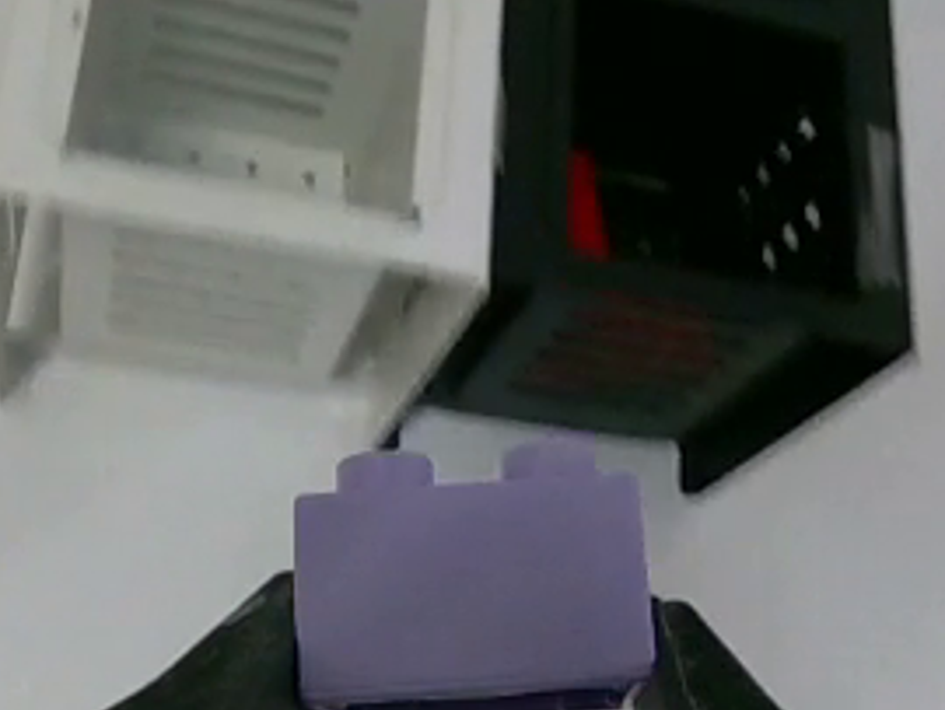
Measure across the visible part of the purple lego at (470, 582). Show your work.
True size: about 3.1 cm
Edges: (294, 596), (647, 570)
Size in the image = sqrt((647 - 294)^2 + (596 - 570)^2) = 354 px
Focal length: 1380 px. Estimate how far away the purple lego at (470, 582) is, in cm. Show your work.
Distance from the camera = focal length * true size / size in the image = 1380 * 3.1 / 354 = 12.1 cm
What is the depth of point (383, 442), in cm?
41.4
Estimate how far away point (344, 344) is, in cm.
36.6
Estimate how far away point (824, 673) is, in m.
0.445
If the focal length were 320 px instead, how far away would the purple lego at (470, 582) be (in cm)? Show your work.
Distance from the camera = focal length * true size / size in the image = 320 * 3.1 / 354 = 2.8 cm
